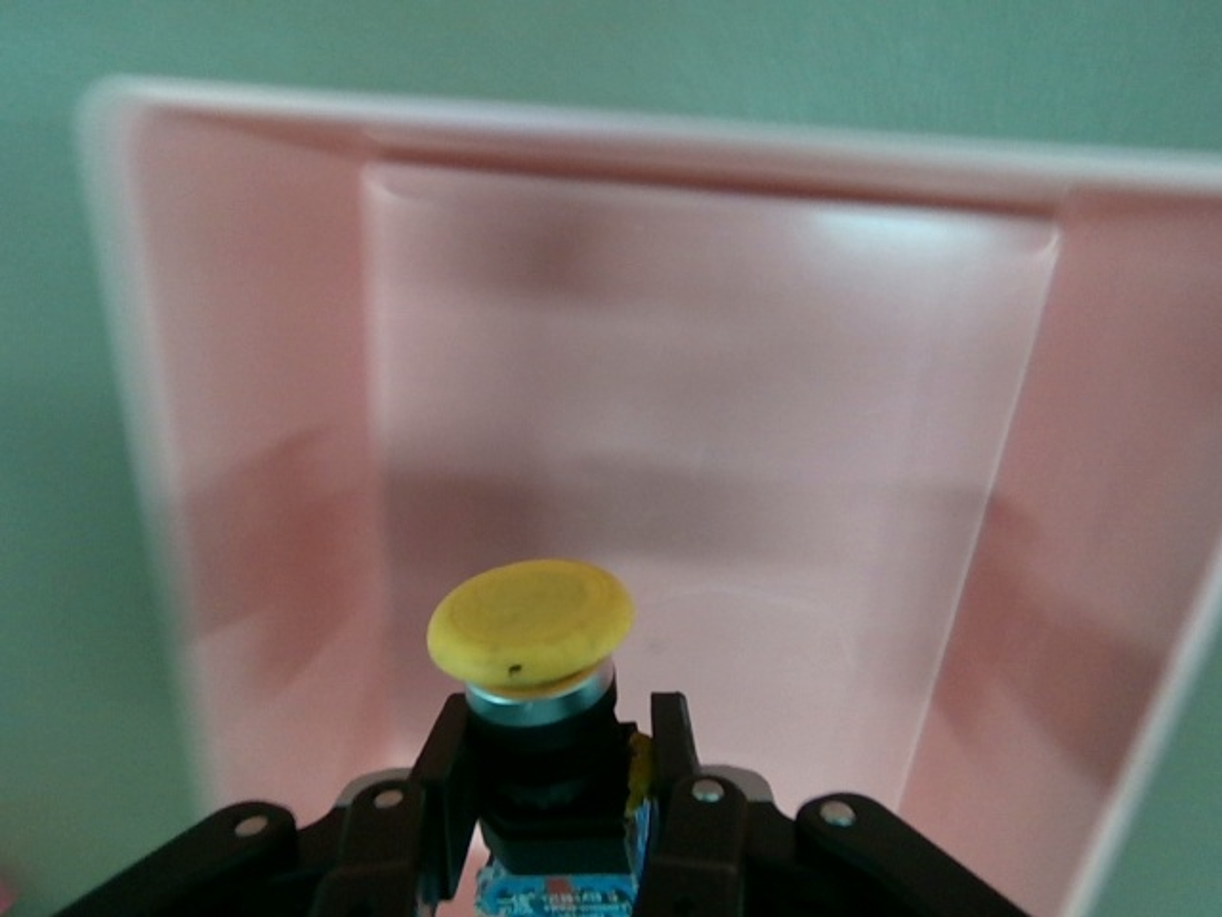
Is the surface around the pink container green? Yes, the surface around the container is green.
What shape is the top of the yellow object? It is round, like a flattened disc.
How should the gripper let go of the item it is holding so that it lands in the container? Lower it inside the container's walls, then open the jaws gently.
What distance is the button seen at (533, 646) from the camera at? A rough figure will do. ~5 in.
